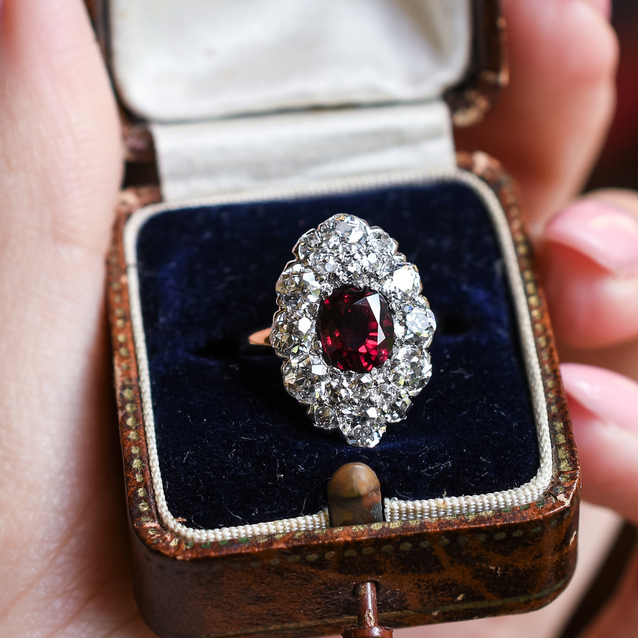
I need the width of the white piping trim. 40 mm
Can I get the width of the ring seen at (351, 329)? 15 mm
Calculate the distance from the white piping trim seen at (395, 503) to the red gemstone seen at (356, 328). 16 mm
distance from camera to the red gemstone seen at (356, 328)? 97 mm
